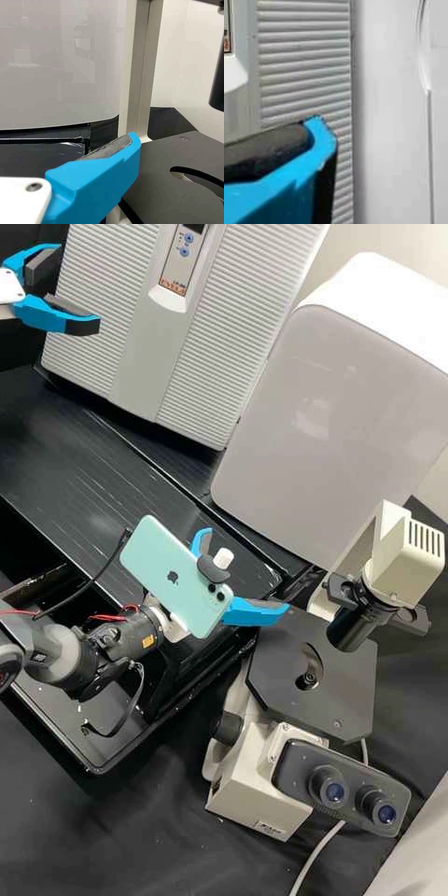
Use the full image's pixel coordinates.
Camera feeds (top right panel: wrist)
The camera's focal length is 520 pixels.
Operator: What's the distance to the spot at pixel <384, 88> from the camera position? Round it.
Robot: The camera is 16 in from the spot at pixel <384, 88>.
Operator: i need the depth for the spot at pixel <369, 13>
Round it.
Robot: 16 in.
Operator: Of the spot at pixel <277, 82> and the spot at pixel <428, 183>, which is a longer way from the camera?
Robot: The farther one is the spot at pixel <428, 183>.
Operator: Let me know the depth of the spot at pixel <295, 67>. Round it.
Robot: Roughly 14 in.
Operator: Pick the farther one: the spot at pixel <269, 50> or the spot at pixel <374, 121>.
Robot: The spot at pixel <374, 121>.
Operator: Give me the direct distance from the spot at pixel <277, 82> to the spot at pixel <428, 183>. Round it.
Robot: The distance is about 5 in.
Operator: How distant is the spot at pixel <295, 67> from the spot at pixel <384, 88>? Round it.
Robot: Roughly 3 in.
